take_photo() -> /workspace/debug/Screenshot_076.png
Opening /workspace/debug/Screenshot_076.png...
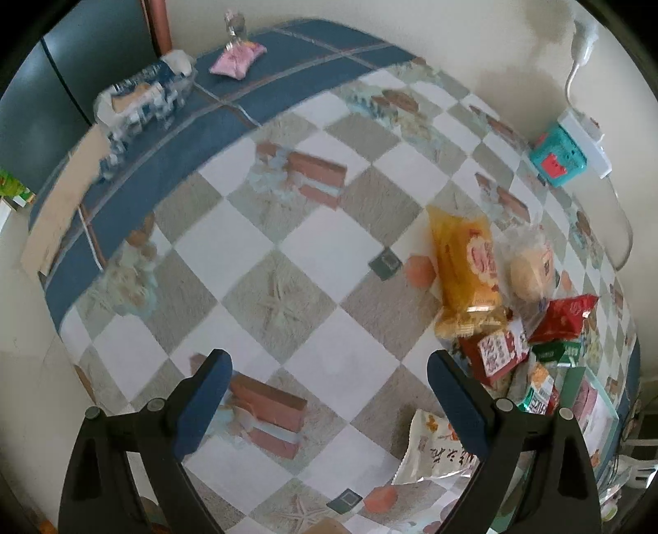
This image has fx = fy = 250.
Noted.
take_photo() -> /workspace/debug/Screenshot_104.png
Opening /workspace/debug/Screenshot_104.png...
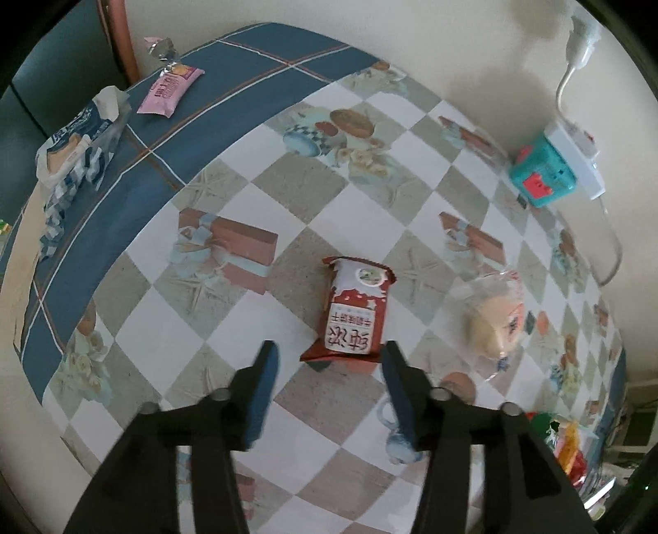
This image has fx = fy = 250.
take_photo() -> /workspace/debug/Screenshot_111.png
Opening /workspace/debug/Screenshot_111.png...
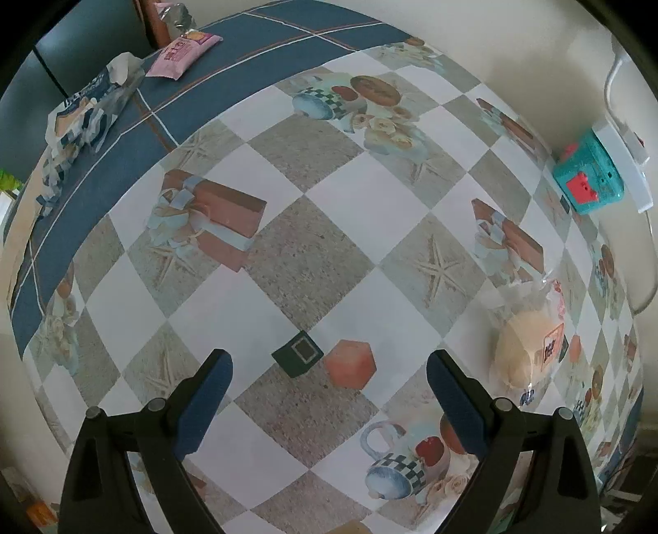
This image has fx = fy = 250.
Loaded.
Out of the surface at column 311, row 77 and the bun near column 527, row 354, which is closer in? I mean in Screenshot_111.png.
The bun near column 527, row 354.
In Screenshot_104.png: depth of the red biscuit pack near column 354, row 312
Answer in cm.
17.0 centimeters.
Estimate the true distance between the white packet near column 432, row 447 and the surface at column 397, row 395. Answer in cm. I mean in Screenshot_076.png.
5.5 centimeters.
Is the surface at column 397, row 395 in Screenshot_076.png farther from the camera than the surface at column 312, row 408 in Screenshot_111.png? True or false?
True.
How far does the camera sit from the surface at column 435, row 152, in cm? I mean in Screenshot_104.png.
25.2 centimeters.
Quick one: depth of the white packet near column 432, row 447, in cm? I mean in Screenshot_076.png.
15.4 centimeters.
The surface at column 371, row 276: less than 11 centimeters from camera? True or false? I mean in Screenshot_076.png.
False.
